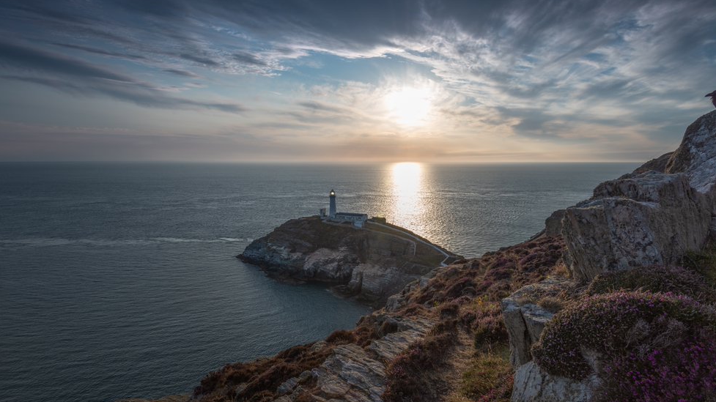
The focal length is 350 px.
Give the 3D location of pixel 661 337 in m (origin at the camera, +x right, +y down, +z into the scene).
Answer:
(5.35, 2.40, 5.91)

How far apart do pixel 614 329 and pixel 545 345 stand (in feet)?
4.80

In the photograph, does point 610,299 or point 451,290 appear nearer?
point 610,299

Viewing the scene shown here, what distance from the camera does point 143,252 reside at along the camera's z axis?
72.1 meters

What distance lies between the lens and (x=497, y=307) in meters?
16.6

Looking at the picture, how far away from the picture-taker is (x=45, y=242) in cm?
8019

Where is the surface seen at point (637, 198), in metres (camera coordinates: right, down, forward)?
(9.08, -0.08, 10.92)

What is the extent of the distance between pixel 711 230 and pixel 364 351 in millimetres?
14316

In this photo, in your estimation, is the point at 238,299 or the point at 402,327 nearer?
the point at 402,327

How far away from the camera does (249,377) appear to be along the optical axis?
62.8 feet

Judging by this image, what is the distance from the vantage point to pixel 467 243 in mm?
76576

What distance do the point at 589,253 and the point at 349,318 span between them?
41.2 metres

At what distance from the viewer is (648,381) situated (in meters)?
5.60

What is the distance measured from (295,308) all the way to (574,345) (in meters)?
46.7

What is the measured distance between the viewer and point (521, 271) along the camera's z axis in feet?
79.5

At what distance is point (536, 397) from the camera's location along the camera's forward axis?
7.61 m

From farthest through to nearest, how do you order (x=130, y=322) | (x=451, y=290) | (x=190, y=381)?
(x=130, y=322) → (x=190, y=381) → (x=451, y=290)

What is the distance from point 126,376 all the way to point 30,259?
5181cm

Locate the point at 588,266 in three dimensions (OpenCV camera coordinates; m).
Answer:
(6.91, 1.96, 10.17)

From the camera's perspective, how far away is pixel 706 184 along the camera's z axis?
40.5ft

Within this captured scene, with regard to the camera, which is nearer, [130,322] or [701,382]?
[701,382]

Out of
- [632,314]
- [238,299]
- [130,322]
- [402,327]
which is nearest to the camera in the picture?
[632,314]

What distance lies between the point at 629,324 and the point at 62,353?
4775cm
